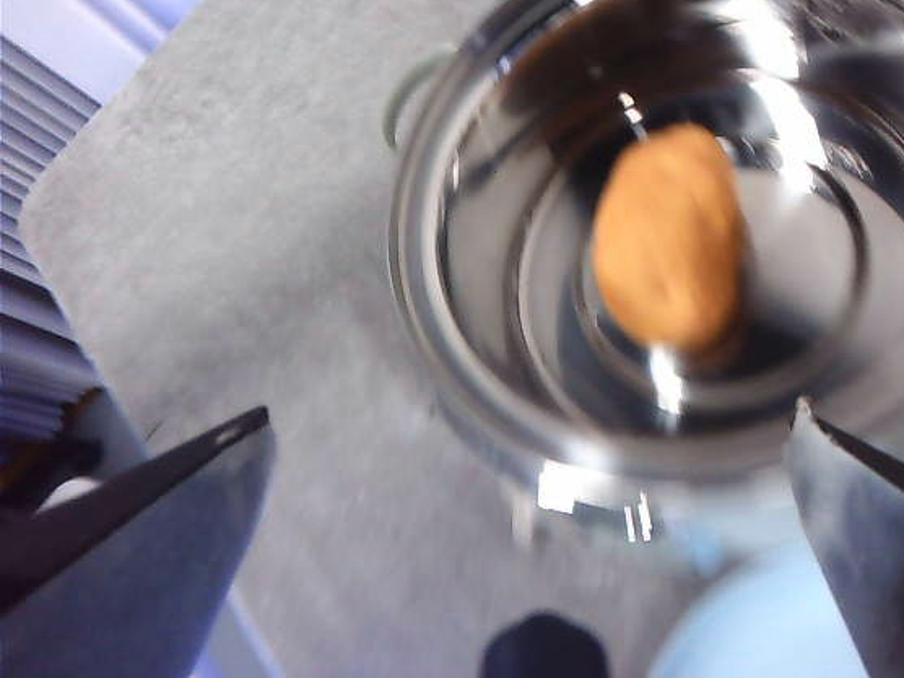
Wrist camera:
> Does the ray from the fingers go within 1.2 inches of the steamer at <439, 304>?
no
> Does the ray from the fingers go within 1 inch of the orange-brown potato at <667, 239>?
no
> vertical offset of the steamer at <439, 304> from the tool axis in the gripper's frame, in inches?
down by 1.6 inches
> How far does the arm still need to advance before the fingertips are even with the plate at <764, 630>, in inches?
roughly 4.6 inches
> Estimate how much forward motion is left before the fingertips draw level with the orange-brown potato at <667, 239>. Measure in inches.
roughly 6.1 inches
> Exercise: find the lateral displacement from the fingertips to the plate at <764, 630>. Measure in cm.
right by 9.6 centimetres
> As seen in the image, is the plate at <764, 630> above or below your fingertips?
below
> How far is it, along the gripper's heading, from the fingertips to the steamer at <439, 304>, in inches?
roughly 6.1 inches
